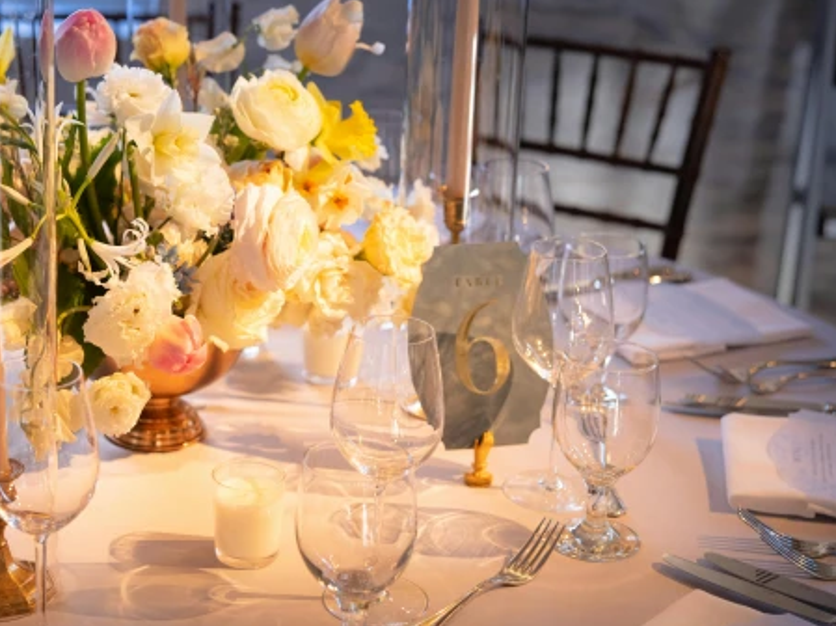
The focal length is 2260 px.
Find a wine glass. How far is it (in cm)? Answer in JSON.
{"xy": [40, 503], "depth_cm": 137.7}
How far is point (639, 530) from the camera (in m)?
1.57
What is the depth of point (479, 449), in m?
1.64
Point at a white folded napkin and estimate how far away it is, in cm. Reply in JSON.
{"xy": [712, 319], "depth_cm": 188.9}
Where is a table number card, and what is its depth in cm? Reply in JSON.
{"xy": [481, 343], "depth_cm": 164.6}
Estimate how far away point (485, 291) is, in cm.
164.3
